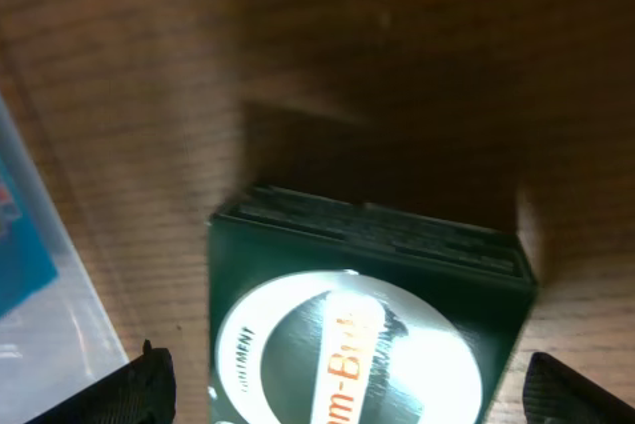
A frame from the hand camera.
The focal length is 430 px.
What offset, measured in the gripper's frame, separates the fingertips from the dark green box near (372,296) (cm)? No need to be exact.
0 cm to the right, then 3 cm up, then 0 cm back
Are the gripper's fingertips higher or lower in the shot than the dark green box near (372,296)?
lower
